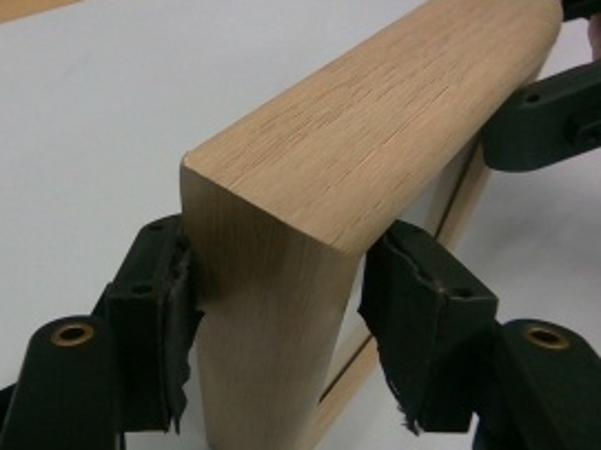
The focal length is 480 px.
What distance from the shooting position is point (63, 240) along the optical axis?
20.4cm

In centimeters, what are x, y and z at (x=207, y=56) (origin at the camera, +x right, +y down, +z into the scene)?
(-6.3, -11.3, 32.1)

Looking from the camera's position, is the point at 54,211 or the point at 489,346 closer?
the point at 489,346

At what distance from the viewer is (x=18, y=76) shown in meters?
0.274

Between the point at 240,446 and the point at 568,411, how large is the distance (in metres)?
0.099

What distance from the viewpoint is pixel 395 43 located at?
0.360 feet

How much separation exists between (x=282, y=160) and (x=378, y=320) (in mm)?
35

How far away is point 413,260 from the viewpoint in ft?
0.266

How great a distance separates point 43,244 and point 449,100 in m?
0.179

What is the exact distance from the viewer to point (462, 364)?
0.072 meters

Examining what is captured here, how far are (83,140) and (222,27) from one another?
0.155m

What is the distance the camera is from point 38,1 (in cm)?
37.3

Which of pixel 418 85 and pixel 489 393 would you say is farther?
pixel 418 85

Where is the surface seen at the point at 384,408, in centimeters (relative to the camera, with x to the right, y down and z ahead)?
(3.1, 6.9, 18.3)

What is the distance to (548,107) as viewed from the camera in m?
0.132

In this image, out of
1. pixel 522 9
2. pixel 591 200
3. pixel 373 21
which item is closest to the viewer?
pixel 522 9

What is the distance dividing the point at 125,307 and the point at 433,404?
4.8 centimetres

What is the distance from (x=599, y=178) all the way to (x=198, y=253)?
0.292 metres

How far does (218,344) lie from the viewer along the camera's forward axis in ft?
0.324

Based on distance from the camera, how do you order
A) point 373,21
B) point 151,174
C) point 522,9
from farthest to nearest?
point 373,21, point 151,174, point 522,9

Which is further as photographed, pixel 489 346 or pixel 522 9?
pixel 522 9

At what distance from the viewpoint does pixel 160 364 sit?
0.233 feet

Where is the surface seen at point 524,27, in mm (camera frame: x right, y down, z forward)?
(55, -49, 128)
